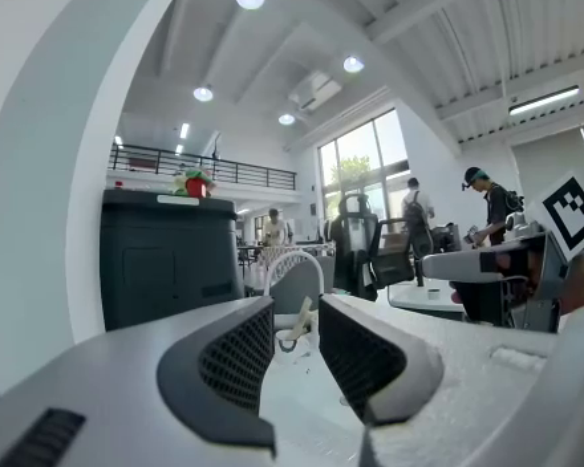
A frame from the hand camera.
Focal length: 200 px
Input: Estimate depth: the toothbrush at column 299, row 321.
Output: roughly 630 millimetres
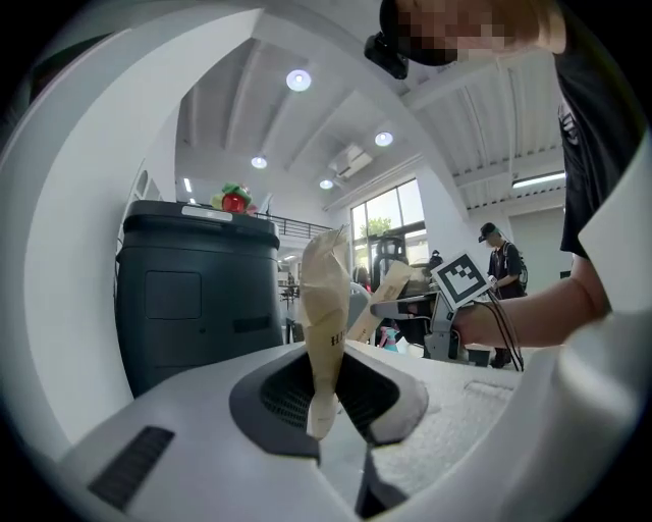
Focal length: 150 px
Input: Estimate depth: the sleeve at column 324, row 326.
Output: roughly 76 millimetres
